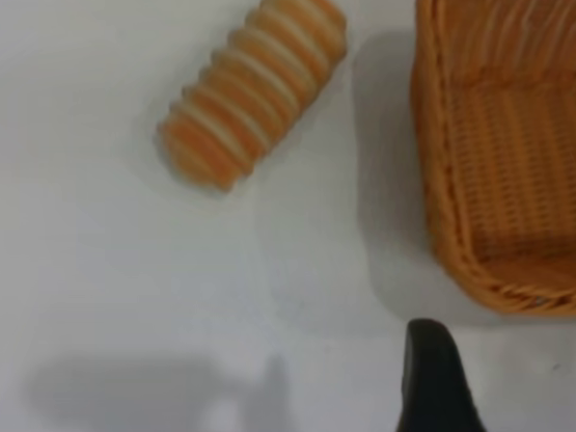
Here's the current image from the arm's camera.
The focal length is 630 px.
I need the actual distance from the basket @ (532, 140) to the point at (447, 0), not the on-screen one. No need to be exact.
10 centimetres or so.

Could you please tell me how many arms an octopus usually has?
Eight arms

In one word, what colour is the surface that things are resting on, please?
White

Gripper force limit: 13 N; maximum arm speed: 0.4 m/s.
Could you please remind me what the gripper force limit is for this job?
The gripper force limit is 13 N.

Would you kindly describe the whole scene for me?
A ridged, orange-brown item that looks like a bread roll lies on a pale surface. To its right is an empty-looking woven brown basket, partly cut off by the edge of the photo. A dark gripper finger shows at the bottom, and soft shadows fall across the surface.

Find the distance between the basket @ (532, 140) and the camera. No need to be exact.
It's 37 centimetres away.

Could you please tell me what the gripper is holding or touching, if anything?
Nothing that can be seen

